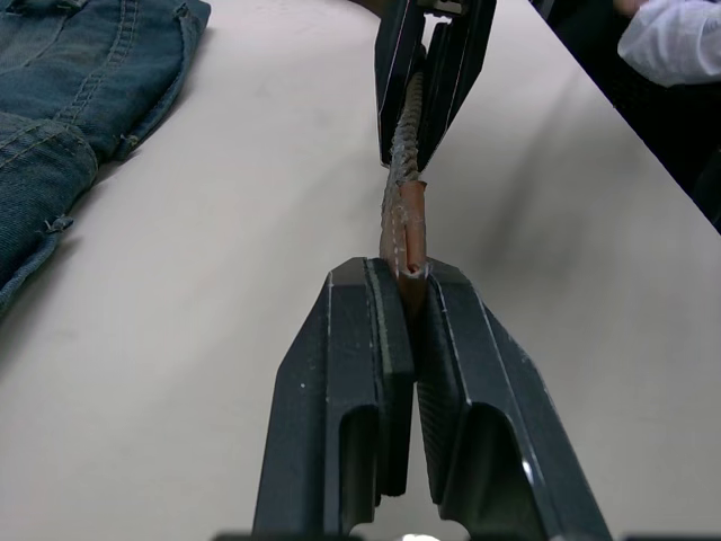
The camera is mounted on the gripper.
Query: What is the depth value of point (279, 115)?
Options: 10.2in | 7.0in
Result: 10.2in
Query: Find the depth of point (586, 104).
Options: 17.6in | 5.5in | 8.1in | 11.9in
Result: 11.9in
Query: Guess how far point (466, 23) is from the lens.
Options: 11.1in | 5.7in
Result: 5.7in
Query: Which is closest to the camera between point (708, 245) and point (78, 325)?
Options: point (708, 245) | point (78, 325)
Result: point (78, 325)
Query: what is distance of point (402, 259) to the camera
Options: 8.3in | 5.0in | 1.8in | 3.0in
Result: 3.0in
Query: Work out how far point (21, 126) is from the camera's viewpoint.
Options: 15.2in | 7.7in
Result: 7.7in
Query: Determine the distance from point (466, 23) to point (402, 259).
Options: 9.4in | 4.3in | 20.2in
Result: 4.3in
